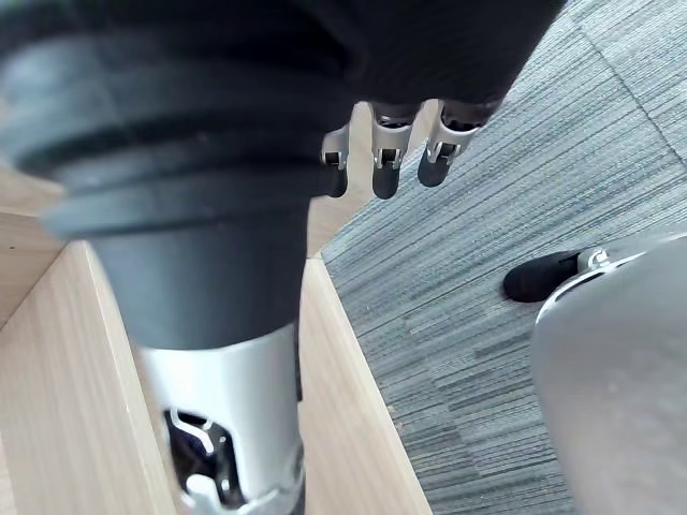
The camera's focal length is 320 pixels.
**depth check: point (662, 409) beyond point (407, 470)?**
no

**i need the depth for point (625, 476)**
The depth is 5.2 in.

**Report the depth value at point (553, 189).**
About 20.5 in from the camera.

**farther from camera: point (42, 189) or point (367, 249)?**
Point (367, 249), I'd say.

**How far is point (406, 468) from me, looking through this camera?**
Looks like 23.8 in.

**Let me check the distance from point (407, 470) to point (406, 468).**
Roughly 0.2 in in a straight line.

